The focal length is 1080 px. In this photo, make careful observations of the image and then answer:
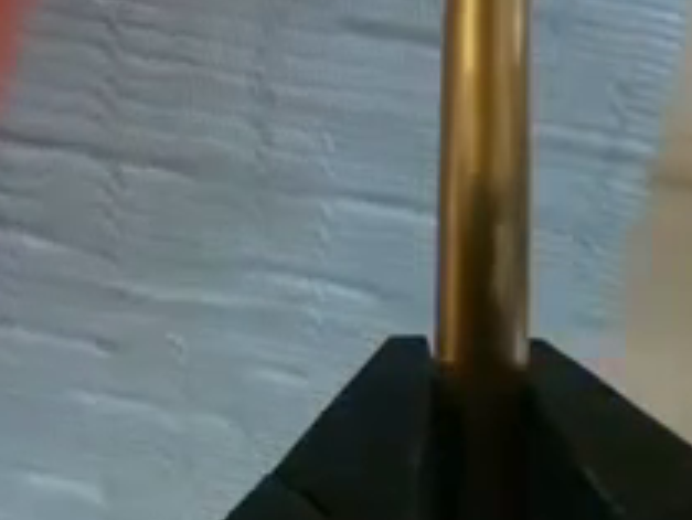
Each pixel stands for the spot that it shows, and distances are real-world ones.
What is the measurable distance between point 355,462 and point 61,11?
11.1cm

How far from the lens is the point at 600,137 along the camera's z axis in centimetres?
16.6

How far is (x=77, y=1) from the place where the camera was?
164mm

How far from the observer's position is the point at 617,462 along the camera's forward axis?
3.03 inches

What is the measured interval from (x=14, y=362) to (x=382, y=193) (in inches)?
2.94

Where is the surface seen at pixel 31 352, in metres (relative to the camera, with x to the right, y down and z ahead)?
(-0.056, 0.016, 0.194)

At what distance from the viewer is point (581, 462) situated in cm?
7.6

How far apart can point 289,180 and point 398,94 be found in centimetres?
2.3

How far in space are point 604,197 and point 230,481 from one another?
8.7 centimetres

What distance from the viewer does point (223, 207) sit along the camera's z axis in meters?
0.18

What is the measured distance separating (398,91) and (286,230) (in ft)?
0.10

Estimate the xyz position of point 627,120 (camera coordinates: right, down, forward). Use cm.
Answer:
(4.4, -2.2, 16.5)

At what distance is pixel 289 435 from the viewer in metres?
0.20

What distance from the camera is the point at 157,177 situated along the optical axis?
17.6 centimetres

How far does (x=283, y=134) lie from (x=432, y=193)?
1.01 inches

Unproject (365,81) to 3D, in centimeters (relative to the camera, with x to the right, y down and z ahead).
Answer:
(0.3, -2.8, 16.5)

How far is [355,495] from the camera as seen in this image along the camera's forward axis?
0.07m

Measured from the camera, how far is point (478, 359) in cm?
9.4
